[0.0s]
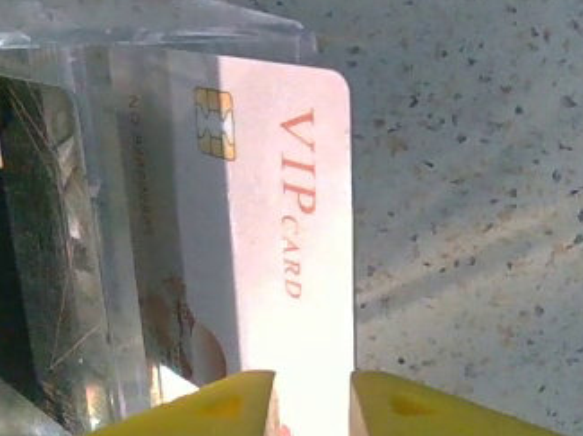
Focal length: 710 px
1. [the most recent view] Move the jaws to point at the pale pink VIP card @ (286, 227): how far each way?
left by 4 mm, then up by 18 mm
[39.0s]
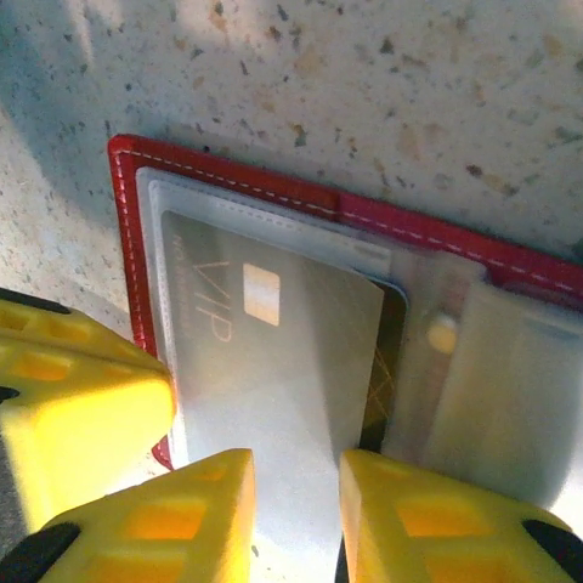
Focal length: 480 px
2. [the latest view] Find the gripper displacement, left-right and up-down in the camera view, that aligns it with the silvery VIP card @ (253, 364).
left by 9 mm, then up by 16 mm
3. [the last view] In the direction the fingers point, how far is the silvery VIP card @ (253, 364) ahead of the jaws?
14 mm
